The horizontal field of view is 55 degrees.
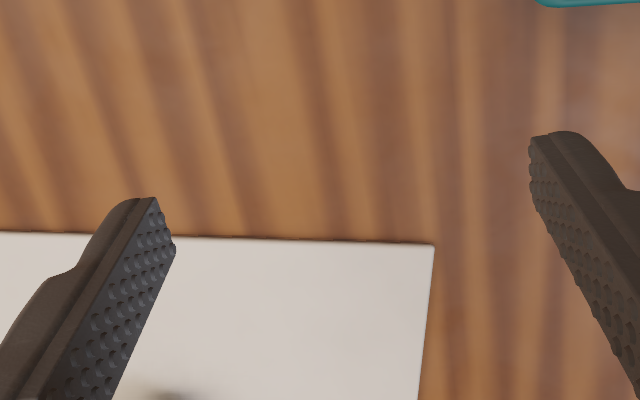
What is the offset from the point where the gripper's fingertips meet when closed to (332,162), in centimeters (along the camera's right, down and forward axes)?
(0.0, -1.4, 10.2)

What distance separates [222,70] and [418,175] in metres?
0.084

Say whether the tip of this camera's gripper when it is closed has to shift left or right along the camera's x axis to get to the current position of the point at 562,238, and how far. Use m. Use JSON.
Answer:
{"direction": "right", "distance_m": 0.039}

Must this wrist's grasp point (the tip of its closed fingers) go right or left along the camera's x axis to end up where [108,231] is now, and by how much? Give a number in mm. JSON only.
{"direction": "left", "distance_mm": 48}

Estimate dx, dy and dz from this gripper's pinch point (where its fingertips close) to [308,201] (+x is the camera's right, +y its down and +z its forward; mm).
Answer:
(-9, 1, 111)

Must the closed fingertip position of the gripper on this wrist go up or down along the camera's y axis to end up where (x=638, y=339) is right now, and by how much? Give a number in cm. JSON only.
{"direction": "down", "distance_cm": 1.8}

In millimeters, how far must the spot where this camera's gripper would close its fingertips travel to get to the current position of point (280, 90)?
99

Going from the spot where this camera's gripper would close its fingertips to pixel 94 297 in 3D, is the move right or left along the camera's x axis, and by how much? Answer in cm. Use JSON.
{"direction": "left", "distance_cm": 4.3}

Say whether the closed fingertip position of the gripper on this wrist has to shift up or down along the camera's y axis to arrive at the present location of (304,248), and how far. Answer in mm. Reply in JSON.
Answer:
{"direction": "down", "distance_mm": 21}

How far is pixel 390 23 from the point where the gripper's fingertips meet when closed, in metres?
0.098

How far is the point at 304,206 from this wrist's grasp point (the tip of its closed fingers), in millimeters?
113

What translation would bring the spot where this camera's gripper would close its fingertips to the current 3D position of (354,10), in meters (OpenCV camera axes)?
(0.007, -0.064, 0.073)

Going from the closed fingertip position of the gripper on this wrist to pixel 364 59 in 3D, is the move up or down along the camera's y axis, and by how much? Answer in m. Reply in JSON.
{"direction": "up", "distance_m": 0.049}

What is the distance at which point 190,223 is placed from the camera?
254 millimetres

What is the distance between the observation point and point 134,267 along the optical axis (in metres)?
0.120

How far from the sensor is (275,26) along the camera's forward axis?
0.212 meters

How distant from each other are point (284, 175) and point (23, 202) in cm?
11.0

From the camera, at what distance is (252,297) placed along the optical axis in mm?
266

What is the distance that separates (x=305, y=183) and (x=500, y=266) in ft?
0.295

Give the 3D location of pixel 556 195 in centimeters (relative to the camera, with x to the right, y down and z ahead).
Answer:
(4.2, -0.1, 10.9)
